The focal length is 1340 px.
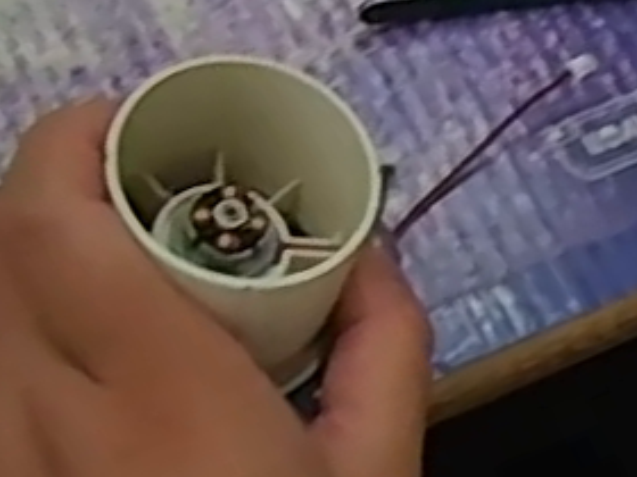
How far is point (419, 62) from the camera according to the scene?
0.315 metres

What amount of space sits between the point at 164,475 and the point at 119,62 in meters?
0.120

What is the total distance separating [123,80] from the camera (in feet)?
1.020

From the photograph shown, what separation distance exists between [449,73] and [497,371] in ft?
0.236

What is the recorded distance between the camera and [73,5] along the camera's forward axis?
0.319 meters

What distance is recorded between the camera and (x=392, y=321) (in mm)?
263

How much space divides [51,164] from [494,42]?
0.416 ft

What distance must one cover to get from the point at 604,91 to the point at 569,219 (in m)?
0.033

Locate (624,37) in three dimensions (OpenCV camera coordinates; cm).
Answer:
(7.3, -4.8, 32.2)

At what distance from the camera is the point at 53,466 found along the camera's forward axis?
232 millimetres

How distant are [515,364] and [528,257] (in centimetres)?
2.6

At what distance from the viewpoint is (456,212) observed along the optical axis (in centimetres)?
30.7

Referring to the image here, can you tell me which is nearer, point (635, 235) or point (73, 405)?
point (73, 405)

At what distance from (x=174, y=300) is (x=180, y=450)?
26 millimetres

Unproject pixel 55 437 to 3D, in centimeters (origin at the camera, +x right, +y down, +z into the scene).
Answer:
(-4.5, 3.4, 23.2)

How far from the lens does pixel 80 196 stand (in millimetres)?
233

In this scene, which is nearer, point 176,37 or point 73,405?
point 73,405

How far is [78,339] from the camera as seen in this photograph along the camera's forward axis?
0.766ft

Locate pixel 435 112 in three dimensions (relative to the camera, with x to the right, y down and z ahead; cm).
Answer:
(2.7, -2.9, 31.2)

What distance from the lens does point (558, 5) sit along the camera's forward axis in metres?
0.324
